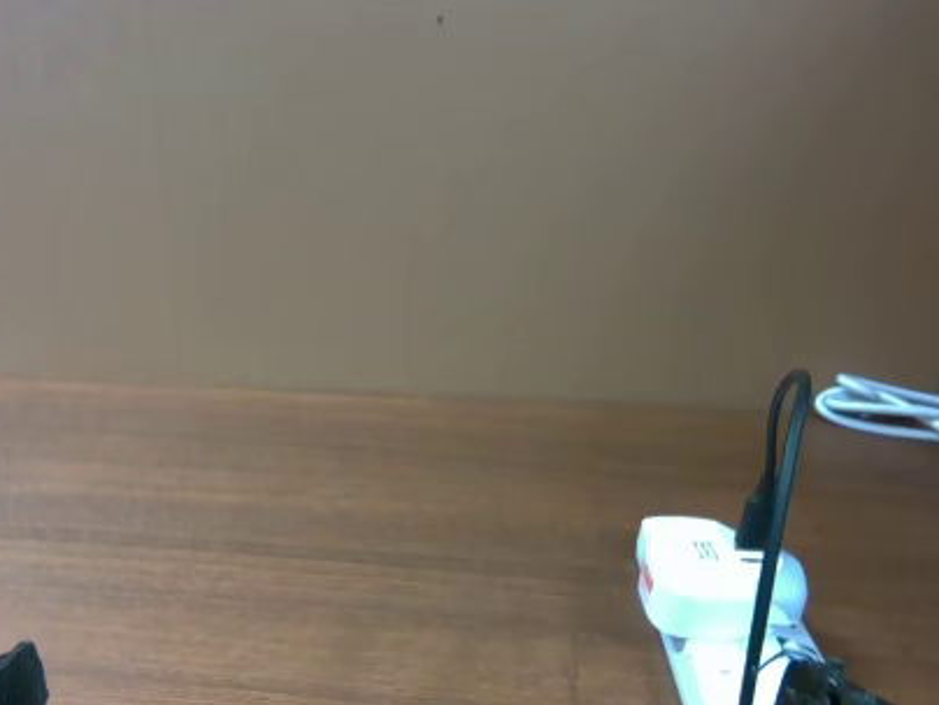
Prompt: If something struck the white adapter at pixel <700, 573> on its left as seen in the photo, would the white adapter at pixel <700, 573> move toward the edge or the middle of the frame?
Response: the edge

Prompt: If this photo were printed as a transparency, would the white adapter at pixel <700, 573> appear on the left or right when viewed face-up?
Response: right

